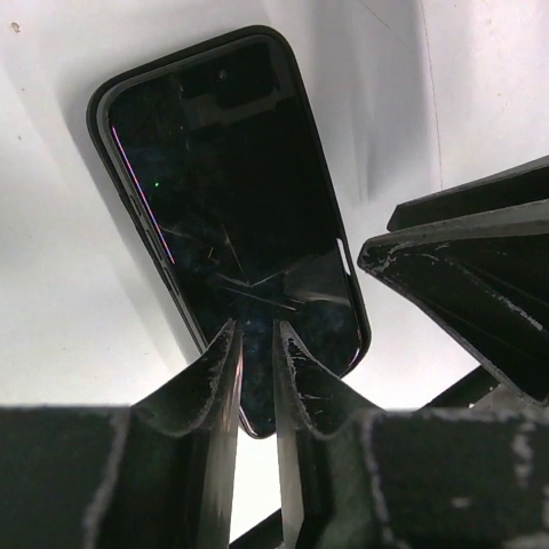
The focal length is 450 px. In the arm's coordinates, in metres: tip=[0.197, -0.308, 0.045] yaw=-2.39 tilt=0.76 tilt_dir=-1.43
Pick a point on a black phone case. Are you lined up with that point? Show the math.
Black phone case: pixel (206, 46)
Where the gripper would land if lowered vertically: (226, 301)
Offset right in the picture ~ -0.002 m
Offset up in the picture ~ 0.088 m
Picture right, in the arm's axes = (cos(yaw), sin(yaw)) = (cos(-2.39), sin(-2.39)) = (-0.731, -0.683)
Picture up, in the arm's axes = (-sin(yaw), cos(yaw)) = (0.683, -0.731)
Move = offset right * picture right + offset up * picture up = -0.002 * (-0.731, -0.683) + 0.088 * (0.683, -0.731) = (0.062, -0.063) m
Goal = tip + move = (0.197, -0.308) + (0.062, -0.063) = (0.259, -0.371) m
Length of the move = sqrt(0.062**2 + (-0.063)**2) = 0.088 m
Lined up (within 0.02 m)? 0.088 >= 0.02, so no
